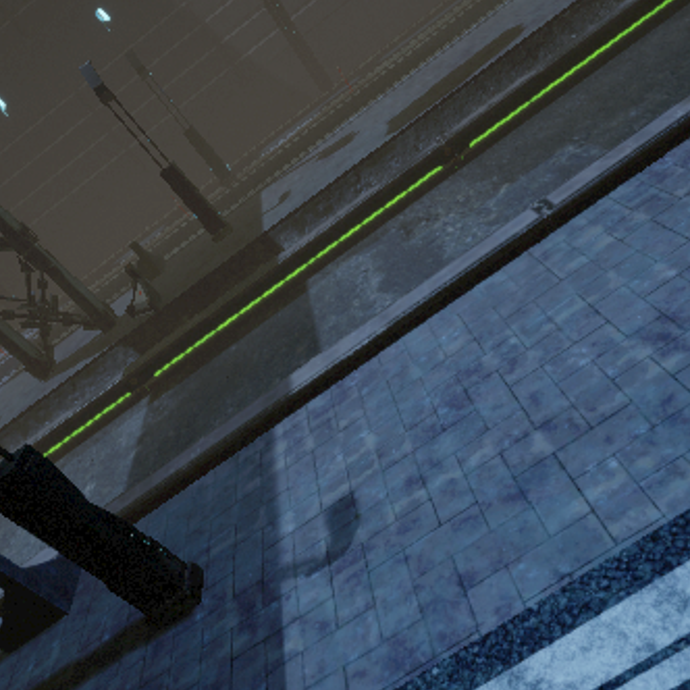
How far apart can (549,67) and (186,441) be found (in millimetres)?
11883

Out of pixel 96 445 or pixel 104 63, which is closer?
pixel 96 445

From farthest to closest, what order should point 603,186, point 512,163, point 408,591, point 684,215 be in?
1. point 512,163
2. point 603,186
3. point 684,215
4. point 408,591

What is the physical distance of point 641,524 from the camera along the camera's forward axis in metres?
4.74

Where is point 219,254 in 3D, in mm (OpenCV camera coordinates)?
(-3505, -2511, 19942)

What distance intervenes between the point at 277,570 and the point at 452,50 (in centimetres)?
1896

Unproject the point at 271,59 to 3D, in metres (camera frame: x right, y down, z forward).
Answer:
(-2.99, -12.23, 30.47)

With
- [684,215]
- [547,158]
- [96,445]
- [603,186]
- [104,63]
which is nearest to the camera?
[684,215]

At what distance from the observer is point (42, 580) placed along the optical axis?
930 centimetres

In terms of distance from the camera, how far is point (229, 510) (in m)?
8.69

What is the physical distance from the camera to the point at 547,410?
634 centimetres

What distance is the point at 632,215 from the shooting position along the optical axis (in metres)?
8.03

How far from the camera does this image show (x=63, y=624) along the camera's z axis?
9151 mm

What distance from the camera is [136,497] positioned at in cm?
1172

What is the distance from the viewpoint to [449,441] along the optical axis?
22.7 ft

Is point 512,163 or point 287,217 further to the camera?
point 287,217

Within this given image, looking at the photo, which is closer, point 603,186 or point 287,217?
point 603,186

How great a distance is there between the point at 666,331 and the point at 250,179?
21.8 meters

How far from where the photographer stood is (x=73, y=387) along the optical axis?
19875 millimetres

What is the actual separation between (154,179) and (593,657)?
31551mm

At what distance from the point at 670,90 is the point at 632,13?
14.1 ft

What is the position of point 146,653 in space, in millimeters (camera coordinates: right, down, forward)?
(-2193, 3486, 7458)

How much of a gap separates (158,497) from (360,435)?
5.35 meters
